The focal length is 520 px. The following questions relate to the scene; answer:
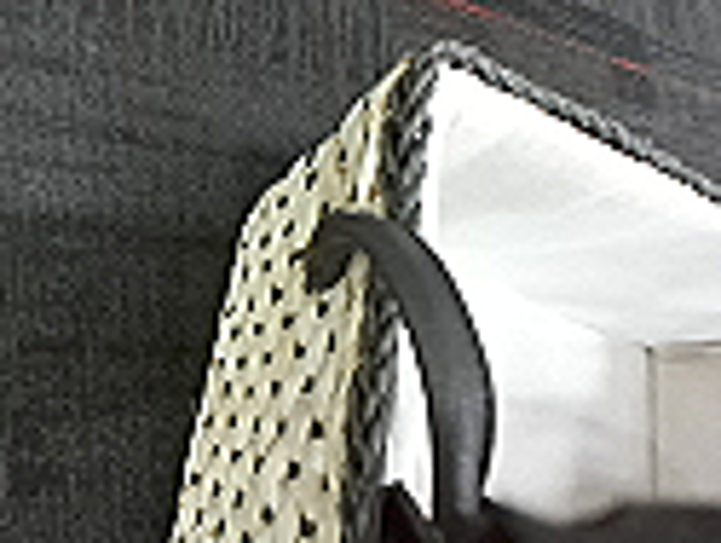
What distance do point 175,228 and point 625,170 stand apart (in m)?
0.23

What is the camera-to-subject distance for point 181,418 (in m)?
0.28

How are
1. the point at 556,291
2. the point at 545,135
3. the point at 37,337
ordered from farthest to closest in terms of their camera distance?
the point at 556,291
the point at 37,337
the point at 545,135

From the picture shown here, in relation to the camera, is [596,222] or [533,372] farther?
[533,372]

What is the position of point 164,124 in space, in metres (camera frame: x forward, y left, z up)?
(0.305, 0.118, 0.088)

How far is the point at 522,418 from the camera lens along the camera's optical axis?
378 millimetres

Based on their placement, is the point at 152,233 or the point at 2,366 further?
the point at 152,233

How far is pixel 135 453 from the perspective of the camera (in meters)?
0.26

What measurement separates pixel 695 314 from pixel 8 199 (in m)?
0.42

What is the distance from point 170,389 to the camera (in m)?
0.28

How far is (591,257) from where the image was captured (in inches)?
11.94

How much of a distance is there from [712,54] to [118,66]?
2.302ft

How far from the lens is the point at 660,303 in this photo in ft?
1.15

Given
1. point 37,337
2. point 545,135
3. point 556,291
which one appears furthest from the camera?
point 556,291

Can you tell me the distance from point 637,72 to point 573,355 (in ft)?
1.15

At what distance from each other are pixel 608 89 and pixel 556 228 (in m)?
0.35

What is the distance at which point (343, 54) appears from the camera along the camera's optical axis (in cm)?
38.5

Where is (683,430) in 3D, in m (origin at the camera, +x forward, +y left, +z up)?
(0.412, -0.247, -0.122)

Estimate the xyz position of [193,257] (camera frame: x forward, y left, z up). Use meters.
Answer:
(0.297, 0.098, 0.008)

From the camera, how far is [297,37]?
36.6cm

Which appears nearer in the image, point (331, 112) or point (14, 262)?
point (14, 262)

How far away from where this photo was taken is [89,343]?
0.850 feet

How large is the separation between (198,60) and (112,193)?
10.6 cm
